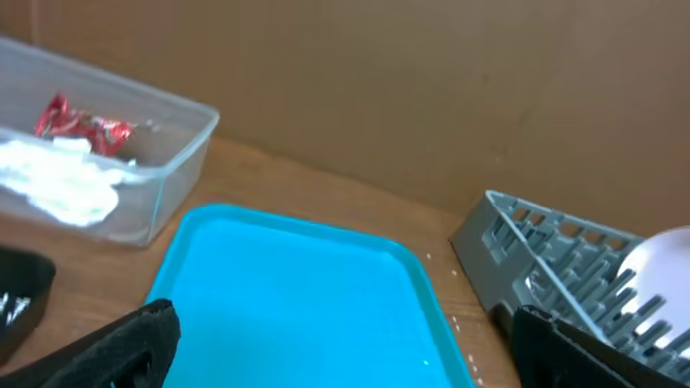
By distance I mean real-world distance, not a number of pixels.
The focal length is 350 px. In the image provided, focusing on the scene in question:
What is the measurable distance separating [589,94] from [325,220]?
497 millimetres

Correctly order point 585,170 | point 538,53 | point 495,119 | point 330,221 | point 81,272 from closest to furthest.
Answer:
1. point 81,272
2. point 330,221
3. point 538,53
4. point 495,119
5. point 585,170

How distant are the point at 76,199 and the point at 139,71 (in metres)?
0.331

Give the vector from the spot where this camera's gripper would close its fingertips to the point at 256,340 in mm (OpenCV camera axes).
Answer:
(-77, 93, 208)

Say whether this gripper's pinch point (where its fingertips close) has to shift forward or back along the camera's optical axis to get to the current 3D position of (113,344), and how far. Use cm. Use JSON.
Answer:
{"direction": "back", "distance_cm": 2.6}

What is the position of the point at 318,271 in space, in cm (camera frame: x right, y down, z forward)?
(-3.2, 8.8, 40.6)

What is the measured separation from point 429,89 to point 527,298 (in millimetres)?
350

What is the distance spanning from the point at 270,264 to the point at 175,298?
0.104 meters

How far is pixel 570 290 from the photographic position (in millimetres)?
564

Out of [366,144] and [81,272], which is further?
[366,144]

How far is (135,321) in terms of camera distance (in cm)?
7.7

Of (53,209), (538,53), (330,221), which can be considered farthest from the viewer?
(538,53)

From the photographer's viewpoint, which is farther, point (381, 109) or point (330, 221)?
point (381, 109)

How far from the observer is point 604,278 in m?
0.553

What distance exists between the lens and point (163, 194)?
0.329 metres

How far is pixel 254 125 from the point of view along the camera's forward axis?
611mm

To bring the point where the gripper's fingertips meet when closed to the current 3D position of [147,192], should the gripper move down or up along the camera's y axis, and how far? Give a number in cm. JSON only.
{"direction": "up", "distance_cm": 3.6}

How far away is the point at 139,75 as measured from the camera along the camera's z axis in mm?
567

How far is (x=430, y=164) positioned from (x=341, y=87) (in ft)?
0.709

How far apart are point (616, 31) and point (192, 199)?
0.675 m

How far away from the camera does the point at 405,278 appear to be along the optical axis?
0.451 metres

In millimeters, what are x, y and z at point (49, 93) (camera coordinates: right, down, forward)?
(-367, -126, 428)

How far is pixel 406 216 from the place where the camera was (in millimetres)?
608

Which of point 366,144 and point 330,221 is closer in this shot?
point 330,221

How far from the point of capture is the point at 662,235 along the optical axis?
20.67 inches

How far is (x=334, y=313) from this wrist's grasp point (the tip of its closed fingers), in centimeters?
27.8

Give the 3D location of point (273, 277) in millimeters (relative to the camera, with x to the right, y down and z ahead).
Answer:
(-77, 88, 372)
